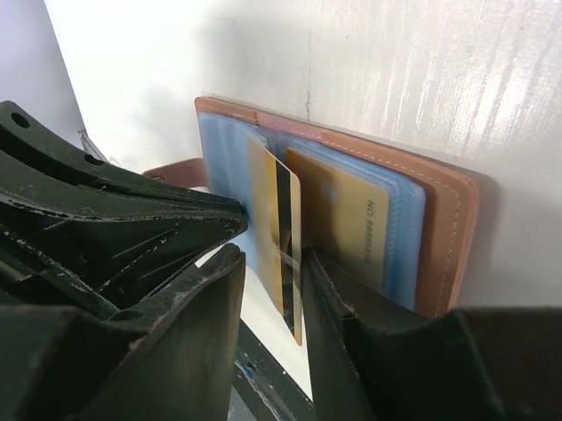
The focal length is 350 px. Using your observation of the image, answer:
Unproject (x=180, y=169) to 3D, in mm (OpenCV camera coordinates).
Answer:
(-66, -27, 229)

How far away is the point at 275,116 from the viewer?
0.481ft

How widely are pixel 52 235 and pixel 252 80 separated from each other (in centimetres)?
10.9

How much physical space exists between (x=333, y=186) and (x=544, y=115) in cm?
6.3

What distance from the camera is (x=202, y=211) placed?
175 millimetres

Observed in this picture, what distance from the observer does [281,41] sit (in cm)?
13.1

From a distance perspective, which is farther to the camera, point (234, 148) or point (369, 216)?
point (234, 148)

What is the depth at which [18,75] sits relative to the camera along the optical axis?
22.43 inches

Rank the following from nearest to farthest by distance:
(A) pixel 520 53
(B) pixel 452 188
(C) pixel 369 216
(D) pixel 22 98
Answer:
(A) pixel 520 53 → (B) pixel 452 188 → (C) pixel 369 216 → (D) pixel 22 98

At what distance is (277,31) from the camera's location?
0.130 meters

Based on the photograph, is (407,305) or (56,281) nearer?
(407,305)

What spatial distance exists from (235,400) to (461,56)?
40.0 cm

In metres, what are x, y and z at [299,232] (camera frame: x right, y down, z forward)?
(0.007, 0.008, 0.135)

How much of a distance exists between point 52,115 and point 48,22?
15.3cm

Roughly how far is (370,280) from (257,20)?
0.359ft

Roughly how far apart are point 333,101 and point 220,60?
7.7 centimetres

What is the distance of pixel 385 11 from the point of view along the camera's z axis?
0.094m

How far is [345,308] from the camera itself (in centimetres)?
7.8

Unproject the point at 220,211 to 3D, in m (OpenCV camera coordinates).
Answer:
(-0.031, 0.001, 0.181)

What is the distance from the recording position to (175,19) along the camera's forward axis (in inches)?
7.57

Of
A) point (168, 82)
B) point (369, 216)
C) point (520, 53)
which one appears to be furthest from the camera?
point (168, 82)

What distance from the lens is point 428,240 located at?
0.105 meters

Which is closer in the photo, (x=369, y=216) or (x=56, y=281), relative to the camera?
(x=369, y=216)
